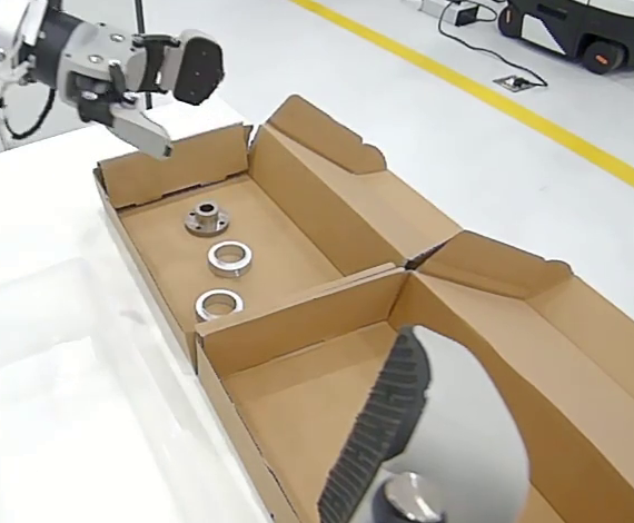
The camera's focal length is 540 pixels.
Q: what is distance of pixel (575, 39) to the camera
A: Approximately 2713 mm.
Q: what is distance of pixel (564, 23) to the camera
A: Approximately 2720 mm.
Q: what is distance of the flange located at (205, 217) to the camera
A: Approximately 675 mm.
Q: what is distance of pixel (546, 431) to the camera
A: Approximately 457 mm.
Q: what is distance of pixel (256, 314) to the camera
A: Approximately 488 mm.
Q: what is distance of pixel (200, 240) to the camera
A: Approximately 655 mm.
